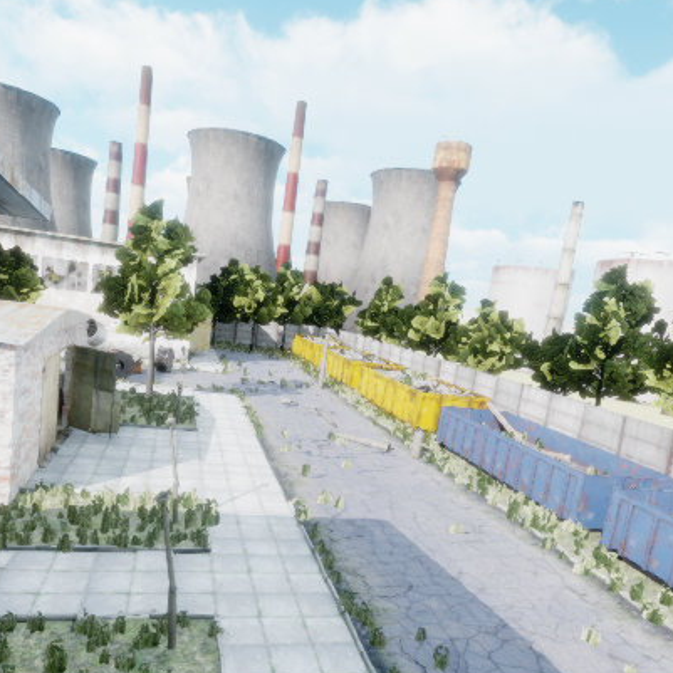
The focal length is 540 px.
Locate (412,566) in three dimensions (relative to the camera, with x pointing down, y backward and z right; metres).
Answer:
(6.89, -15.60, 2.22)

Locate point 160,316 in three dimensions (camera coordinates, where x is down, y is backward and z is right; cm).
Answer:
(-105, -3037, -1015)

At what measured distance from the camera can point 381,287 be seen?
70.7 m

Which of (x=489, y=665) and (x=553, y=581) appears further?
(x=553, y=581)

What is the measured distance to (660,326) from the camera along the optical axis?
32008 mm

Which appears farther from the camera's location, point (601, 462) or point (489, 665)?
point (601, 462)

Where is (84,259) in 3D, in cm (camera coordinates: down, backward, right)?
(-655, -4623, -2200)

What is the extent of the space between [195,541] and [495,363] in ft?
108

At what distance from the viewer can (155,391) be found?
3388 centimetres

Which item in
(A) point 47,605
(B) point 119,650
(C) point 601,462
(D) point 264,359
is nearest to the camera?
(B) point 119,650

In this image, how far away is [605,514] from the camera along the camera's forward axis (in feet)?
68.1

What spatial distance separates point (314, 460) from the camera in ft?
81.3

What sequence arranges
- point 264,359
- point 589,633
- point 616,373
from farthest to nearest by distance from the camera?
point 264,359
point 616,373
point 589,633

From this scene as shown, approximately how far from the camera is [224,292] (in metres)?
65.1

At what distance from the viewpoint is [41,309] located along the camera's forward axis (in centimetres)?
1997

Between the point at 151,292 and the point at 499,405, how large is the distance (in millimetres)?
24441

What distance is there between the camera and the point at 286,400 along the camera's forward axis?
3653 cm

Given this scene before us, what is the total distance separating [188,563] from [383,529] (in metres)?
7.02

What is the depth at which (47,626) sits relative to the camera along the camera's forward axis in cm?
1032

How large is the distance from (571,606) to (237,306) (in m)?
54.5

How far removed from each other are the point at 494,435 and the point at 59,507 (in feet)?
63.2

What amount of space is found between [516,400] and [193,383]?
909 inches

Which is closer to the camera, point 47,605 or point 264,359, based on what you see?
point 47,605
